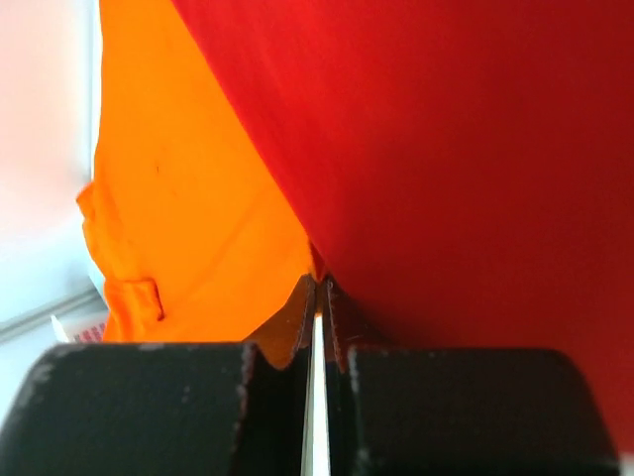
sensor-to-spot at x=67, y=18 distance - 33.3 centimetres
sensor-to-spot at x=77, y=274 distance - 76.1 centimetres
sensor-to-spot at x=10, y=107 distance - 37.7 centimetres
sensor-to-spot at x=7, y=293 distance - 64.8 centimetres
